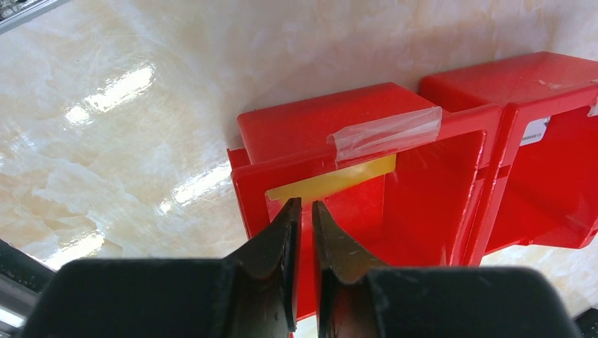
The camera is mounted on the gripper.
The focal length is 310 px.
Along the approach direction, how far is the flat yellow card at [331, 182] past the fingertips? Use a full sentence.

Looking down the gripper's axis, the fingertips are behind the flat yellow card at [331, 182] by 3.8cm.

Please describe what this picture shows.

A dark gripper is positioned over open red plastic containers, one of which has clear tape on its rim and a flat yellow object inside, on a pale glossy surface.

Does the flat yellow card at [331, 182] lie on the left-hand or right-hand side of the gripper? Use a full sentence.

To line up with the flat yellow card at [331, 182], the gripper must shift right.

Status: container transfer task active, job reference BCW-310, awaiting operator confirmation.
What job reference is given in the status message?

BCW-310

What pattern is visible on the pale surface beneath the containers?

The surface has a marble-like pattern of irregular beige and grey veining with glossy reflections.

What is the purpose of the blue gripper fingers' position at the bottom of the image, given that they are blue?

The gripper fingers are black, not blue.

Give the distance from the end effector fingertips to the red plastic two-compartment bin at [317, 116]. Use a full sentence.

The gap between the jaw tips and the red plastic two-compartment bin at [317, 116] is about 4.8cm.

